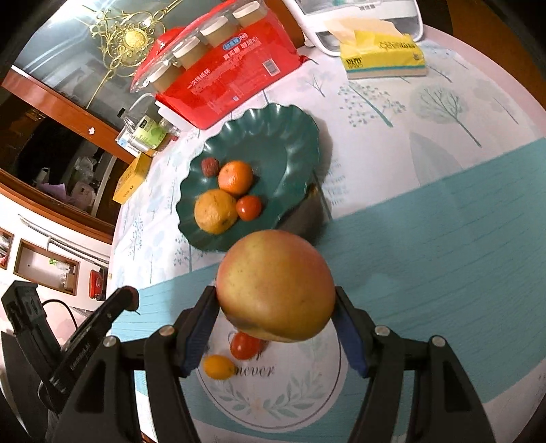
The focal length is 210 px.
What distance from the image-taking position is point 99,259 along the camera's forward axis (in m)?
1.16

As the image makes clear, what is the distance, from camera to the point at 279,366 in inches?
6.99

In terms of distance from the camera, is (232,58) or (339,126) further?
(232,58)

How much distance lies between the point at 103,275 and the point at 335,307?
63.08 inches

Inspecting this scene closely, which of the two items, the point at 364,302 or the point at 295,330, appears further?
the point at 364,302

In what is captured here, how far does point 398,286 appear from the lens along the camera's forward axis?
0.494ft

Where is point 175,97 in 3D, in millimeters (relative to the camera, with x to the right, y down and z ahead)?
(-190, -265, 308)

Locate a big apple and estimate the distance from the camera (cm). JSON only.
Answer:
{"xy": [275, 285], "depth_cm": 8.9}

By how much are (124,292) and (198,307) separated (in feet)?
0.48

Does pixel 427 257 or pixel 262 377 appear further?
pixel 262 377

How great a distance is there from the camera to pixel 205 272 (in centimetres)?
26.8

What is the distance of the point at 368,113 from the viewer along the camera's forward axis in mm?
218

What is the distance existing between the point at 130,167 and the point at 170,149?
0.621 ft

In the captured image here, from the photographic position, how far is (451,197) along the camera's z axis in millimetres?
142

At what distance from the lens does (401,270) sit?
15.3 cm

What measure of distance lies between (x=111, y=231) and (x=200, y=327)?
56.72 inches

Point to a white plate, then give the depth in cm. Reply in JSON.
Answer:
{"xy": [273, 406], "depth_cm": 16.3}

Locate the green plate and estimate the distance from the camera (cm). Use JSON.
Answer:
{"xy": [290, 143], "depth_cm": 25.5}

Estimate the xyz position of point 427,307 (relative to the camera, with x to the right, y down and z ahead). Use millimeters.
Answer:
(128, 61, 131)

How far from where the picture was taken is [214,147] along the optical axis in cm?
33.3
